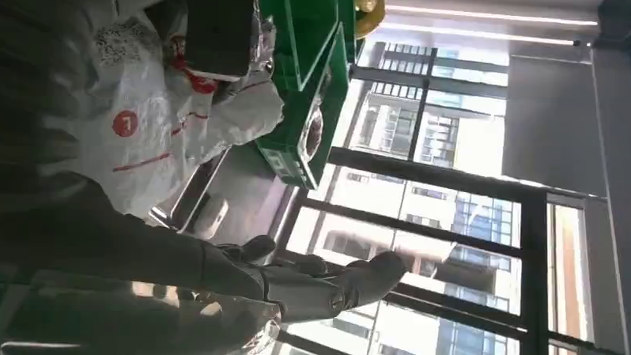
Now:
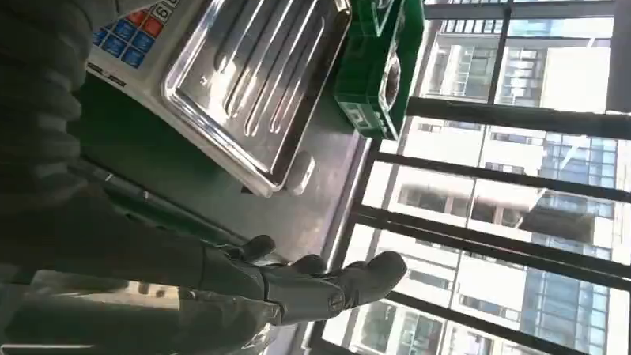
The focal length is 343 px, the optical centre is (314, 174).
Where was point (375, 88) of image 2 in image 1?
[294, 139]
